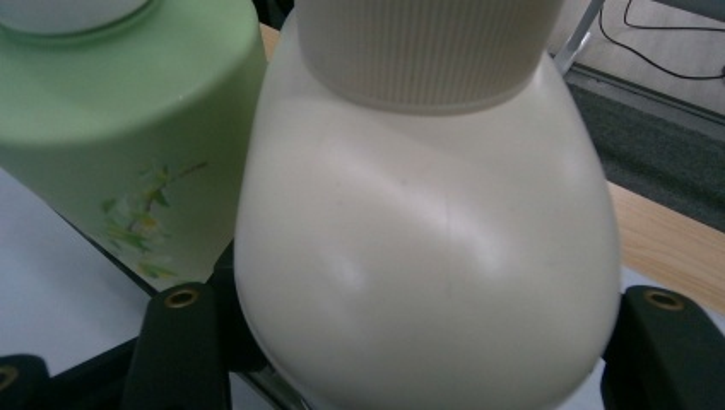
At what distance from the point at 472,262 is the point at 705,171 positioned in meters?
1.501

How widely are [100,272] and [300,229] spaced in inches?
10.27

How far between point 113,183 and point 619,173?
133.9cm

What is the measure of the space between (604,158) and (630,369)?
1305mm

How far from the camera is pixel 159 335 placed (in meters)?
0.063

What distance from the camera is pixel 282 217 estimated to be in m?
0.062

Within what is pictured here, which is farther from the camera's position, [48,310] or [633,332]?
[48,310]

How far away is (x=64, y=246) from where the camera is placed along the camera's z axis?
0.865 ft

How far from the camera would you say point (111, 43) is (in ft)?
0.272

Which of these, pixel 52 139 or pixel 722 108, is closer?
pixel 52 139

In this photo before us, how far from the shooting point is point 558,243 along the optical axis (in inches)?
2.42

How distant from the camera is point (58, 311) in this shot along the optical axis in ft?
0.783

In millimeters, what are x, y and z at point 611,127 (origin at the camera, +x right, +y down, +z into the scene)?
(827, -256, 1222)

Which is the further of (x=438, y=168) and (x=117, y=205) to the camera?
(x=117, y=205)

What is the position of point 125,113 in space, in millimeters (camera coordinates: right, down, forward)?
(-50, -19, 78)

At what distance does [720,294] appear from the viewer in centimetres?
27.3

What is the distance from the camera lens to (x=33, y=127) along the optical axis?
0.246 ft

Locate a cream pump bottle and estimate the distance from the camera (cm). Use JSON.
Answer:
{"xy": [428, 257], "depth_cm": 5.7}
